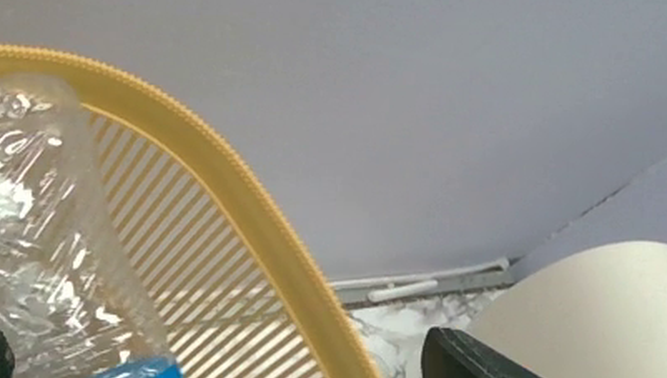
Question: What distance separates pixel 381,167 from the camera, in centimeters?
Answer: 59.1cm

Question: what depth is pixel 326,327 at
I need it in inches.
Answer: 10.8in

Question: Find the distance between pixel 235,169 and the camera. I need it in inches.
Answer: 11.4in

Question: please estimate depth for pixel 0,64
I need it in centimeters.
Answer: 24.2cm

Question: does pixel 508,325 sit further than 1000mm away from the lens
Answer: No

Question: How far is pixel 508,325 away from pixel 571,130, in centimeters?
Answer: 19.0cm

